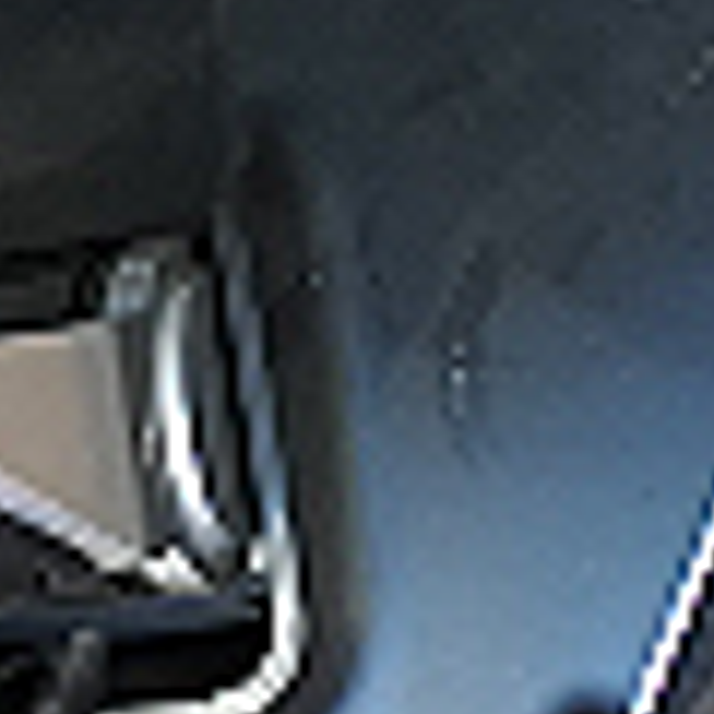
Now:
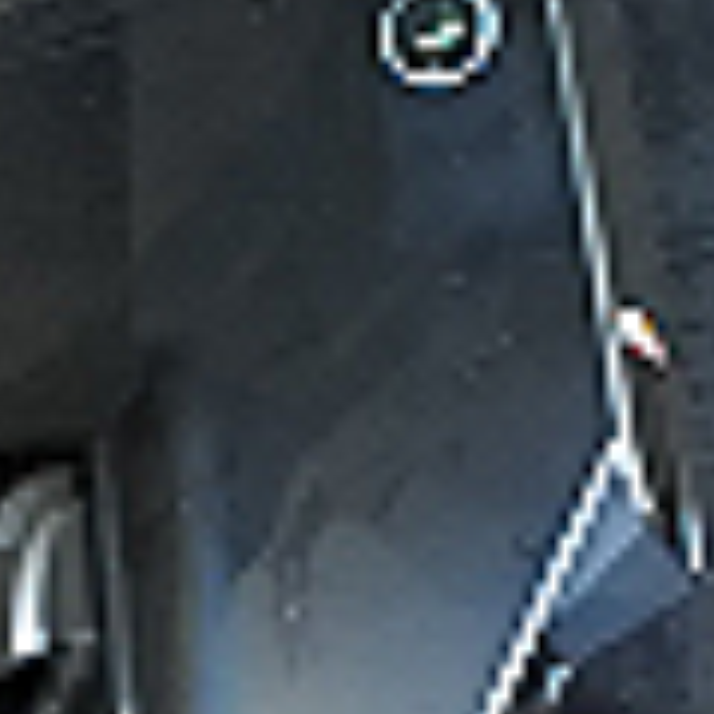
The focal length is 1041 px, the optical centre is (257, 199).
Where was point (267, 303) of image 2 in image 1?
[404, 39]
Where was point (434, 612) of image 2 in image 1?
[646, 378]
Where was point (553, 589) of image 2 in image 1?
out of view
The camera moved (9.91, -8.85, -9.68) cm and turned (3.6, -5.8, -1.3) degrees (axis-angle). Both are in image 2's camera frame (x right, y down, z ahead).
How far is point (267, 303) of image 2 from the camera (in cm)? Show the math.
Match in image 1: (404, 39)
Lens distortion: small
With the camera's turn undone = (404, 39) rotated by (-3.6, 5.8, 1.3) degrees = (515, 108)
Disparity in x = 515 − 267 = 248 px
Pixels from centre = 515 − 257 = 258 px
Depth = (focal length × move right − pixels from centre × move ahead) ÷ disparity = (1041 × 9.91 − 258 × (-9.68)) ÷ 248 = (10316.31 − (-2497.44)) ÷ 248 = 12813.75 ÷ 248 = 51.7 cm
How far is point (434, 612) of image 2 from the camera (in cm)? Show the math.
Match in image 1: (646, 378)
Lens distortion: small
With the camera's turn undone = (646, 378) rotated by (-3.6, 5.8, 1.3) degrees = (772, 467)
Disparity in x = 772 − 434 = 338 px
Pixels from centre = 772 − 257 = 515 px
Depth = (focal length × move right − pixels from centre × move ahead) ÷ disparity = (1041 × 9.91 − 515 × (-9.68)) ÷ 338 = (10316.31 − (-4985.2)) ÷ 338 = 15301.51 ÷ 338 = 45.3 cm
